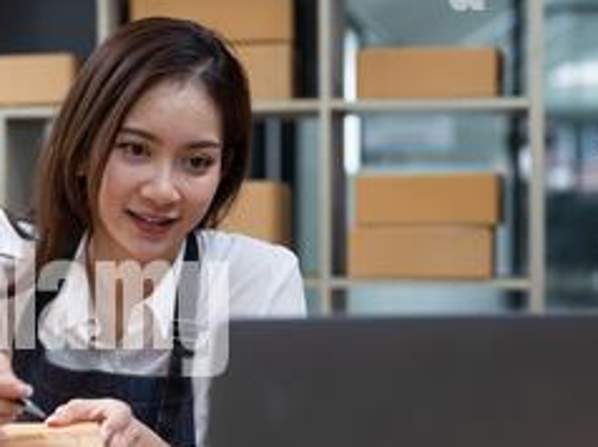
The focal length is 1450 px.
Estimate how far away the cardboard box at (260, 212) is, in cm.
318.8
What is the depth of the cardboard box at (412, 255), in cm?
312.3
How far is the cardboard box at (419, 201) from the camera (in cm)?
312.9
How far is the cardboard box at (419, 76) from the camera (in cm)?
310.7
